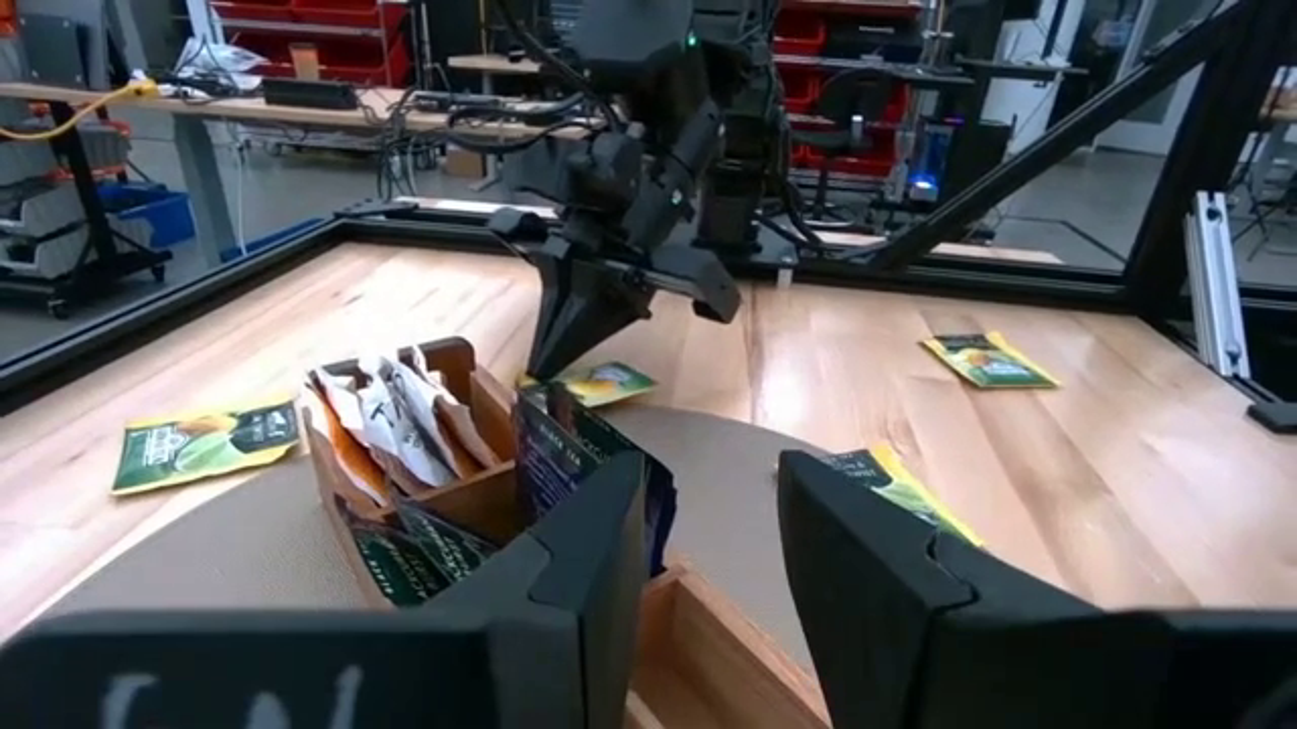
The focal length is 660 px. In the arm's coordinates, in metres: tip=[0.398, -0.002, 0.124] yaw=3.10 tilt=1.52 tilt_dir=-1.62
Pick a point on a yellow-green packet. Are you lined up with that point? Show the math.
Yellow-green packet: pixel (979, 355)
Spot straight below the gripper: below the image
Offset right in the image: about 0.229 m
Offset up in the image: about 0.338 m
Image right, in the arm's axes = (cos(yaw), sin(yaw)) = (cos(3.10), sin(3.10)) = (-0.999, 0.042)
Image up, in the arm's axes = (-sin(yaw), cos(yaw)) = (-0.042, -0.999)
Move = offset right * image right + offset up * image up = 0.229 * (-0.999, 0.042) + 0.338 * (-0.042, -0.999) = (-0.243, -0.328) m
New position = tip + move = (0.398, -0.002) + (-0.243, -0.328) = (0.155, -0.330) m
Length of the move = sqrt((-0.243)^2 + (-0.328)^2) = 0.408 m
Lined up (within 0.02 m)? 0.408 >= 0.02, so no
